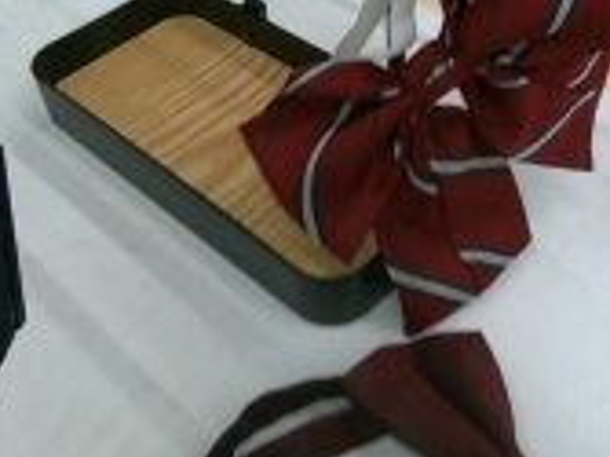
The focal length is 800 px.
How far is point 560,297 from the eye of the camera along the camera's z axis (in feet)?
0.98

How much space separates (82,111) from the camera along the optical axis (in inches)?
13.25

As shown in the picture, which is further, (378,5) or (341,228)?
(341,228)

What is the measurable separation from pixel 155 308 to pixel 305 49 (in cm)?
13.9

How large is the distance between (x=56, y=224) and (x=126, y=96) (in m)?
0.07

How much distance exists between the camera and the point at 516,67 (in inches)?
9.58

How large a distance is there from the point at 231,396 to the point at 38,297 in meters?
0.09

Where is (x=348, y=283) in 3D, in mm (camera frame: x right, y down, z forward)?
(15, 18, 278)

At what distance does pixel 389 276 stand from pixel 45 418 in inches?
5.09

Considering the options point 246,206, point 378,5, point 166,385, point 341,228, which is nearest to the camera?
point 378,5

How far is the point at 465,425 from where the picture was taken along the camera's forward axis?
0.24 meters

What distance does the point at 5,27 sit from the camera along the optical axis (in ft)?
1.42

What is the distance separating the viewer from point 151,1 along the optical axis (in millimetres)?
397

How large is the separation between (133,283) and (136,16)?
15.5cm

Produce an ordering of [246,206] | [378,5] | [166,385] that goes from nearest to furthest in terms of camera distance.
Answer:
[378,5]
[166,385]
[246,206]

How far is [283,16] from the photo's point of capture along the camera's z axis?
42.5 cm

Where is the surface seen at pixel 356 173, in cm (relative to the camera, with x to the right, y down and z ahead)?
(1.6, -1.8, 25.1)

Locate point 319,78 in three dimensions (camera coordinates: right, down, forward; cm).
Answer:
(0.5, -4.7, 24.7)

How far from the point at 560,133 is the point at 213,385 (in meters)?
0.15

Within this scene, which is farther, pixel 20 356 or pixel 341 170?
pixel 20 356

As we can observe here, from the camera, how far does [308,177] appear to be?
0.25 metres

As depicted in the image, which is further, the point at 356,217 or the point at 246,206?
the point at 246,206

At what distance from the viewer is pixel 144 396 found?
11.04 inches
